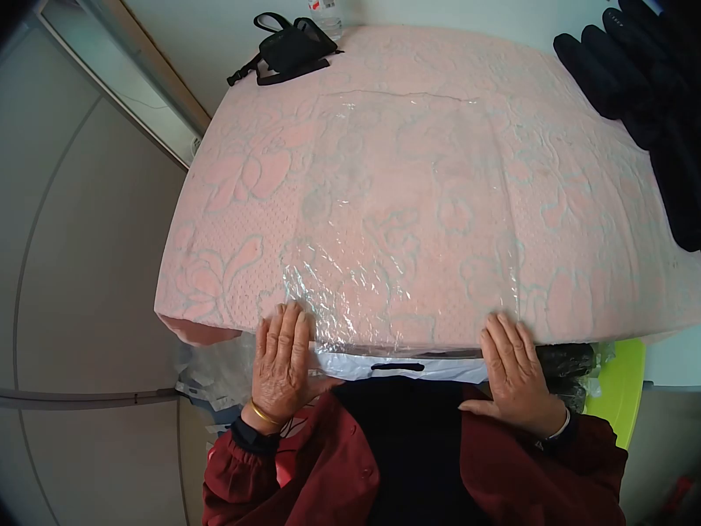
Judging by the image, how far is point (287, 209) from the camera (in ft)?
1.249

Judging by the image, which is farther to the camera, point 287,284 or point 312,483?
point 287,284

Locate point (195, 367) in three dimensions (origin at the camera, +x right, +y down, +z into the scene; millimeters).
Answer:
(-674, 449, 968)

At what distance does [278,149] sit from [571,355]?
36.12 inches

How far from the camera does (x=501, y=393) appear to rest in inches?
10.16

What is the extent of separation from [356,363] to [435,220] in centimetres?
21.1

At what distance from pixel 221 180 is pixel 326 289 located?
0.277m

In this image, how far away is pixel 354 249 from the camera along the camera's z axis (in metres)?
0.347

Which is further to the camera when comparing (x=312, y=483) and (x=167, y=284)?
(x=167, y=284)

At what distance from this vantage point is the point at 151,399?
81.8cm

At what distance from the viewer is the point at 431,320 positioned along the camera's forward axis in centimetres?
30.9

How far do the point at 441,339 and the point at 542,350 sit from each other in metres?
0.565

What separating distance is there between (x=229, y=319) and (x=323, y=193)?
0.726ft

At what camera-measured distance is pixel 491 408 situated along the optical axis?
274 mm

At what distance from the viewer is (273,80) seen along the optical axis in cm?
47.5

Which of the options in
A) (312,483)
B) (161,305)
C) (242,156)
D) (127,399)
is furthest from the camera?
(127,399)

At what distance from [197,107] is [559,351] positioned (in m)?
1.494

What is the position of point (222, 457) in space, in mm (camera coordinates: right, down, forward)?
(-179, 269, 269)

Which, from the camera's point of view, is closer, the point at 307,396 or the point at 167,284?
the point at 307,396

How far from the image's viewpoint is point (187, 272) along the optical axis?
0.373 metres

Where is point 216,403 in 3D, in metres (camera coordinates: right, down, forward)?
(-0.536, 0.555, 0.871)

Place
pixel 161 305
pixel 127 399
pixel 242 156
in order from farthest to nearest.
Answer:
pixel 127 399 → pixel 242 156 → pixel 161 305

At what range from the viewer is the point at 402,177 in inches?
14.51
